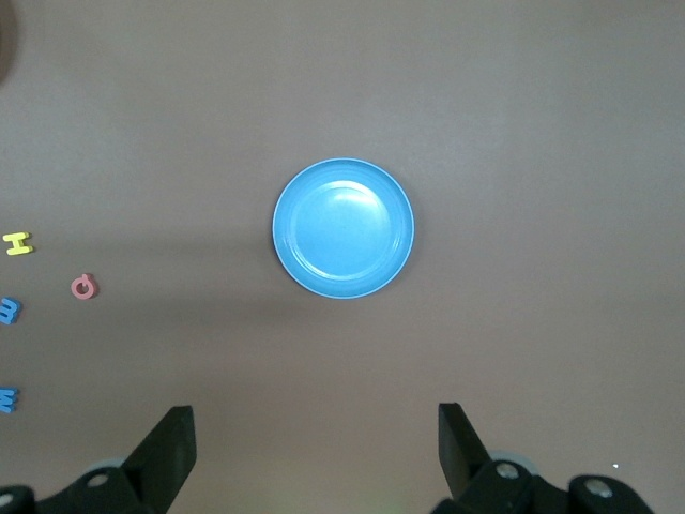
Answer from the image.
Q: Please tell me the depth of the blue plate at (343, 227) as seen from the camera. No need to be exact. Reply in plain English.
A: From the lens, the blue plate at (343, 227) is about 24 in away.
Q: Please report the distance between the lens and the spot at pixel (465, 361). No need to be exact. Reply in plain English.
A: The distance between the lens and the spot at pixel (465, 361) is 25 in.
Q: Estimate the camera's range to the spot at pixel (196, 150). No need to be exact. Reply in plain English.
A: Judging by eye, the spot at pixel (196, 150) is 23 in from the camera.
